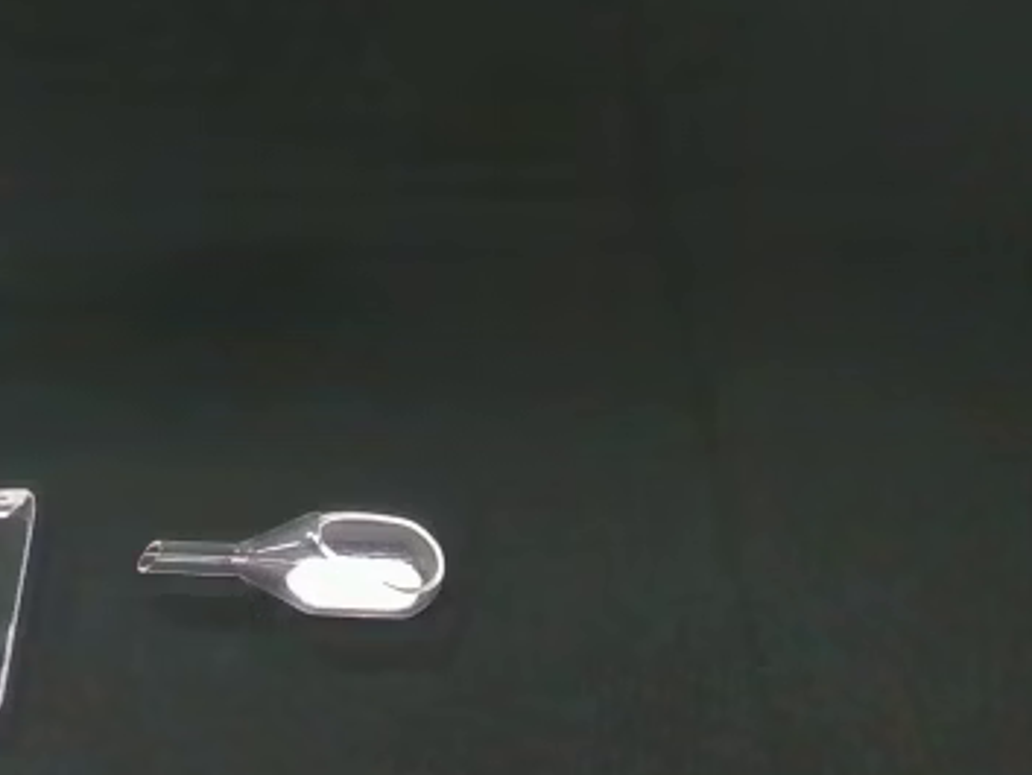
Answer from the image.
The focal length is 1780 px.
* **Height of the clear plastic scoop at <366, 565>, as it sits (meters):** 0.02
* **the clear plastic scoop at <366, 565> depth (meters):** 0.63
